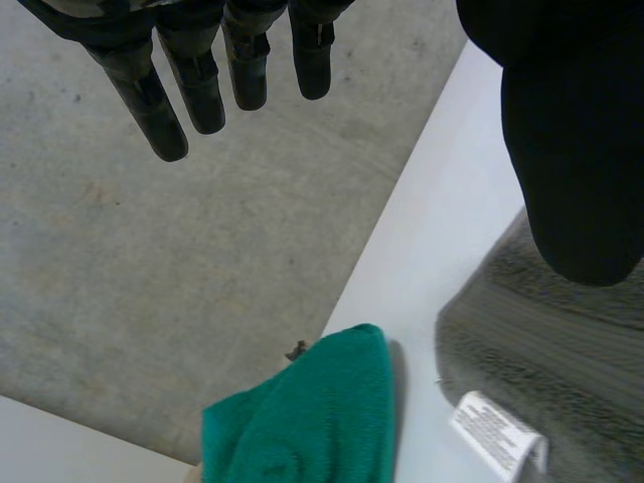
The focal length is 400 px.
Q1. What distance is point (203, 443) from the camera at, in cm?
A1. It's 34.2 centimeters away.

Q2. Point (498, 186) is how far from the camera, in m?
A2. 0.348 meters or so.

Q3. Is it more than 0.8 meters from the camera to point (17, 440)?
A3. no

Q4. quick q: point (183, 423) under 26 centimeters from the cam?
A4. no

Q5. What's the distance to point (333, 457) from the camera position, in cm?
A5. Close to 28.5 centimeters.

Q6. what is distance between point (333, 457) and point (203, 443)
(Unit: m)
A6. Roughly 0.127 meters.

